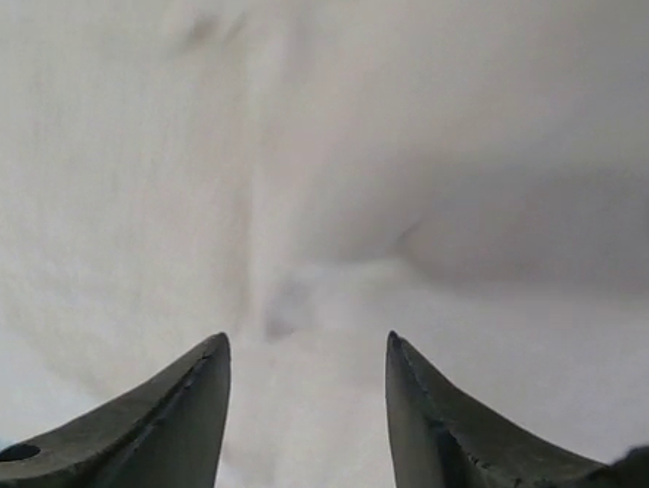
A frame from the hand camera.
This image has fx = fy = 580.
Question: What distance is the surface at 330,233 from the camera at? I need it in metres.
Answer: 0.198 metres

Question: Let me know the depth of the surface at 25,236. I need it in metres.
Answer: 0.223 metres

Question: How far into the scene is the surface at 15,194, counting from the camera? I need it in metres.
Answer: 0.215 metres

Question: what is distance of the surface at 526,367 to the camera
I need it in metres.
Answer: 0.206 metres

Question: If I drew a straight line from the surface at 500,433 to the surface at 482,411, how long would it be? I need it in metres.
Answer: 0.010 metres

Question: How big is the depth gap between the surface at 82,74 and the surface at 500,433? I need it in metres.
Answer: 0.107 metres

